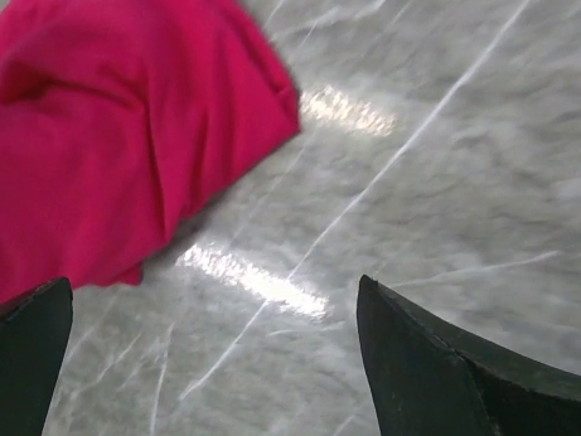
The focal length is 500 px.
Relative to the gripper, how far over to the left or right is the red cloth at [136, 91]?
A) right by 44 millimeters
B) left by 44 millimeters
B
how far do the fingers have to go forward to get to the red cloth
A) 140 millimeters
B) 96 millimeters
A
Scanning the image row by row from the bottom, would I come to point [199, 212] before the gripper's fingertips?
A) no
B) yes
A
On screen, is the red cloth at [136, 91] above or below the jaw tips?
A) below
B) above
B
